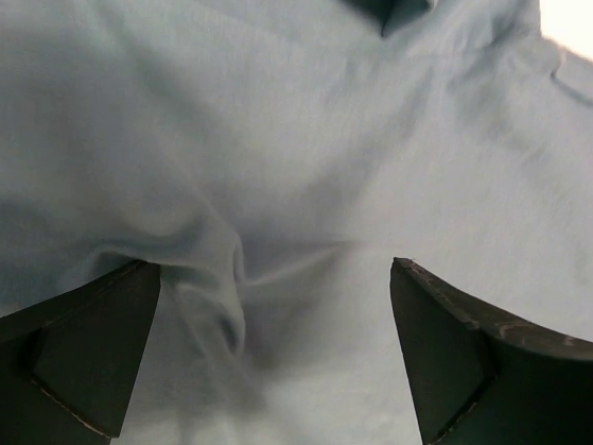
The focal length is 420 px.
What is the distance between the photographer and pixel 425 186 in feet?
0.639

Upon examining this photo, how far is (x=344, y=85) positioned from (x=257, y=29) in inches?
1.52

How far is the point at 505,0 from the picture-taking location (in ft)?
0.613

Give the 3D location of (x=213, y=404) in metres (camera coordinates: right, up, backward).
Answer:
(-0.035, -0.076, -0.173)

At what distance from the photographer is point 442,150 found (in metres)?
0.191

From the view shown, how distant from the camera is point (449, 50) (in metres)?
0.177

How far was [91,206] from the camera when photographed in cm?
12.9

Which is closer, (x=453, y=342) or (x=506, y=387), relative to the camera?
(x=506, y=387)

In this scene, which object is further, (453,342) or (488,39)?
(488,39)

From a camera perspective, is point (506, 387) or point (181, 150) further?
point (181, 150)

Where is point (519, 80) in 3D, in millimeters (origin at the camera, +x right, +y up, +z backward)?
(108, 69, -201)

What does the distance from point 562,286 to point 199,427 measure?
228 millimetres

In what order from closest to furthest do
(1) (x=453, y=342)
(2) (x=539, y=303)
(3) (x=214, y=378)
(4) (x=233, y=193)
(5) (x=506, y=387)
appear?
1. (5) (x=506, y=387)
2. (1) (x=453, y=342)
3. (4) (x=233, y=193)
4. (3) (x=214, y=378)
5. (2) (x=539, y=303)

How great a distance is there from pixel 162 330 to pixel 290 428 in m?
0.082

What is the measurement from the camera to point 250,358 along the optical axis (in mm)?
179

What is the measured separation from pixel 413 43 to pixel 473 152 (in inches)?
2.55

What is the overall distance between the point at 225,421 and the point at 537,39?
0.227 meters

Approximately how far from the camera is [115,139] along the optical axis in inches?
5.00

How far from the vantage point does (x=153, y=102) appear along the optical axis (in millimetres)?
131

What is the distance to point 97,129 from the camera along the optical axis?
0.125 m

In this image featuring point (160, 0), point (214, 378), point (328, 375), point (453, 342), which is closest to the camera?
point (453, 342)

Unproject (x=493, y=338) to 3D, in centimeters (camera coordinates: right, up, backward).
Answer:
(3.6, -2.1, -7.7)

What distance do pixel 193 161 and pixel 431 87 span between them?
0.342ft
